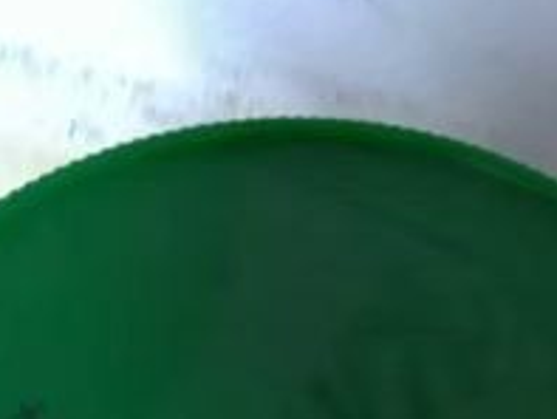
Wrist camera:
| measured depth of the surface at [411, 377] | 6.9 centimetres |
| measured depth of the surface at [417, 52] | 13.7 centimetres |
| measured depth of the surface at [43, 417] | 6.7 centimetres |
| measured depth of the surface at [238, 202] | 7.2 centimetres |
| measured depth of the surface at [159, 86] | 15.7 centimetres |
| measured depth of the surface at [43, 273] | 7.0 centimetres |
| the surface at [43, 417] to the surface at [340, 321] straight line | 2.3 centimetres |
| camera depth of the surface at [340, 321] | 7.0 centimetres |
